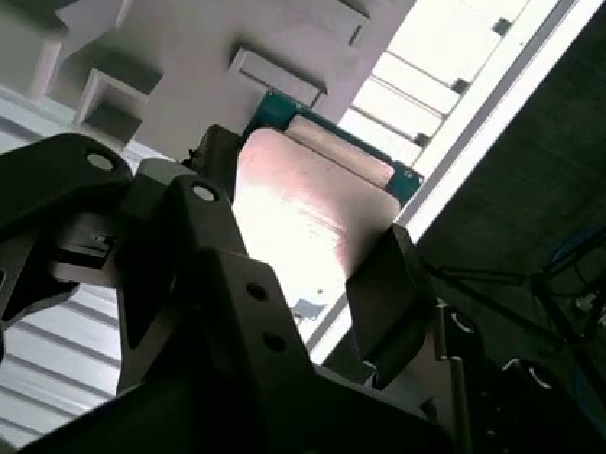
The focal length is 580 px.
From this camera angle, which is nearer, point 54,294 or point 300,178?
point 54,294

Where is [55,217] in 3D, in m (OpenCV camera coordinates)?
(-0.041, -0.002, 0.092)

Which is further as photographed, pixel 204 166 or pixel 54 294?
pixel 204 166

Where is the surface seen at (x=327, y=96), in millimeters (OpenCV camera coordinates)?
(14, -77, 342)

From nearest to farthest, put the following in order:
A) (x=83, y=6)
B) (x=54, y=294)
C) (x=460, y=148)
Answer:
(x=54, y=294) → (x=83, y=6) → (x=460, y=148)

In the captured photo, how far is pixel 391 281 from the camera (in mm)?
144

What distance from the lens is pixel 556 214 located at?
4.446 feet

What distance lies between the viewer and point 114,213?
0.103 m

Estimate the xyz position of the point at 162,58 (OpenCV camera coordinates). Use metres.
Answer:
(-0.083, -0.100, 0.335)

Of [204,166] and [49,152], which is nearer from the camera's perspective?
[49,152]

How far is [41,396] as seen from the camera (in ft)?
1.571

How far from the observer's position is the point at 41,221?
88mm

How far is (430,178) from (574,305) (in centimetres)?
116.7

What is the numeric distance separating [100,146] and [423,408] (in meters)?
0.077

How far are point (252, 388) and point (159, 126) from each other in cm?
30.9

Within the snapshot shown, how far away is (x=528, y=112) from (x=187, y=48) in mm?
1054

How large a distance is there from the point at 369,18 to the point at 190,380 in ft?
0.941

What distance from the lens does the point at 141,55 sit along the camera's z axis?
1.096ft

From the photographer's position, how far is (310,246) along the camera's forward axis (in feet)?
0.503

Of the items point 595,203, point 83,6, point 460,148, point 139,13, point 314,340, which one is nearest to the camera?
point 83,6

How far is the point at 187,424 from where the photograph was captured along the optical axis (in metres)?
0.071

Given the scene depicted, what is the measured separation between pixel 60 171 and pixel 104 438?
0.051 m

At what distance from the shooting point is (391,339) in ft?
0.449
